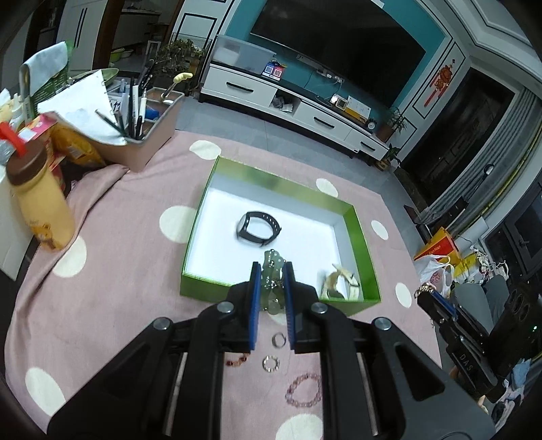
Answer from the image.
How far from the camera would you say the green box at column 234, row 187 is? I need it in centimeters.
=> Along the camera's viewing axis, the green box at column 234, row 187 is 36.0 cm out.
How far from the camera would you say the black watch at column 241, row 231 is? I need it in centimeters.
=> Along the camera's viewing axis, the black watch at column 241, row 231 is 30.6 cm out.
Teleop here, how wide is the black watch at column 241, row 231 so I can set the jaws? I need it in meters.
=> Width-wise, the black watch at column 241, row 231 comes in at 0.069 m.
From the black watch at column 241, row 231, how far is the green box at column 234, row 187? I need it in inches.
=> Measured in 3D, the distance from the black watch at column 241, row 231 to the green box at column 234, row 187 is 3.7 in.
